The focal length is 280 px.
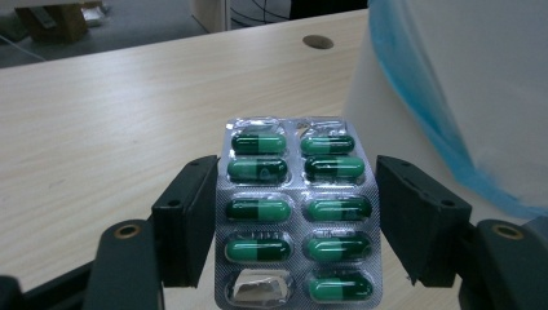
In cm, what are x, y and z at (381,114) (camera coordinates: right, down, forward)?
(8.4, -3.2, 21.8)

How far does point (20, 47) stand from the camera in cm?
147.3

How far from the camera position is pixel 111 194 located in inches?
8.64

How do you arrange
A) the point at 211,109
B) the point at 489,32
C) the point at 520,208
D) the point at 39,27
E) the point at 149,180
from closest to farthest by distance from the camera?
the point at 489,32 → the point at 520,208 → the point at 149,180 → the point at 211,109 → the point at 39,27

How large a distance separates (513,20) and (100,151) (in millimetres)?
292

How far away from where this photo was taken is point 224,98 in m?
0.315

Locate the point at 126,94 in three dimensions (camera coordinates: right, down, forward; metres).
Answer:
(-0.161, -0.066, 0.303)

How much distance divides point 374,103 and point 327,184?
0.490ft

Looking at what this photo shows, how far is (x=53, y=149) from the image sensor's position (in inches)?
9.61

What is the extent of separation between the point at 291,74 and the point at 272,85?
0.040 meters

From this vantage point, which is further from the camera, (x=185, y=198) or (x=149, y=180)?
(x=149, y=180)

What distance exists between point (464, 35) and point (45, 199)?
0.958 ft

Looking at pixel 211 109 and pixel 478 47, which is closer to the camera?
pixel 478 47

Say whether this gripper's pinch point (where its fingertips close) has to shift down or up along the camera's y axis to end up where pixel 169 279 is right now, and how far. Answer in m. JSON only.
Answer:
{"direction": "down", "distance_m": 0.025}

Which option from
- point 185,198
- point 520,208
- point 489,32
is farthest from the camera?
point 520,208

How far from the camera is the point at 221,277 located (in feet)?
0.275

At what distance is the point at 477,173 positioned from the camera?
0.572 ft

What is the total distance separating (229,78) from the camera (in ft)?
1.128

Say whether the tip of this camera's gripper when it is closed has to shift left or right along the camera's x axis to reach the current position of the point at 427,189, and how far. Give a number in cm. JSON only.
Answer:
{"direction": "right", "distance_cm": 3.2}

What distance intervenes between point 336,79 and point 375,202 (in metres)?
0.304

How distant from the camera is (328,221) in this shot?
0.087 m

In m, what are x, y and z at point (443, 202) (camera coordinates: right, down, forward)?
(0.043, 0.012, 0.070)

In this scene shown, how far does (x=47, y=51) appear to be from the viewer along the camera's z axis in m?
1.479

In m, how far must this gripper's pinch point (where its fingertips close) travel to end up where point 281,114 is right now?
0.200

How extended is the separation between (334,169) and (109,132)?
247mm

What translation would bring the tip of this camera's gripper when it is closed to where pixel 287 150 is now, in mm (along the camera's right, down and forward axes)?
(-5, -9, -13)

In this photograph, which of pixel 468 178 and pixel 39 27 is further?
pixel 39 27
